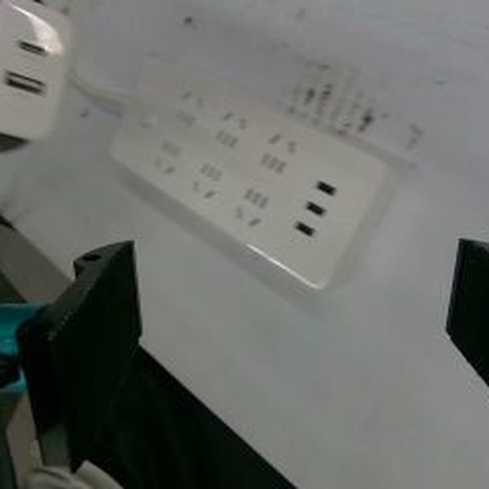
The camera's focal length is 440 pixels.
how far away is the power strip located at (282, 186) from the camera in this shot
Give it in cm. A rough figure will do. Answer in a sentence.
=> The z-distance from the camera to the power strip located at (282, 186) is 28 cm.
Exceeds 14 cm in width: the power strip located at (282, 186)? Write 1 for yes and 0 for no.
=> 0
